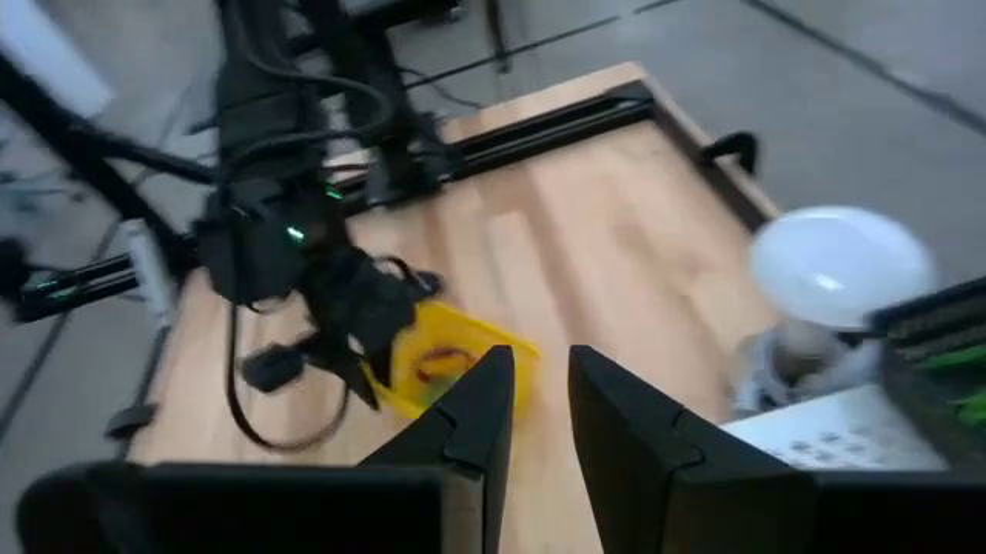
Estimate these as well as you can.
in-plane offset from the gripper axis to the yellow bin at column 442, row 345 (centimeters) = left 6 / down 18
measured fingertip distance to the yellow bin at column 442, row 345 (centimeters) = 39
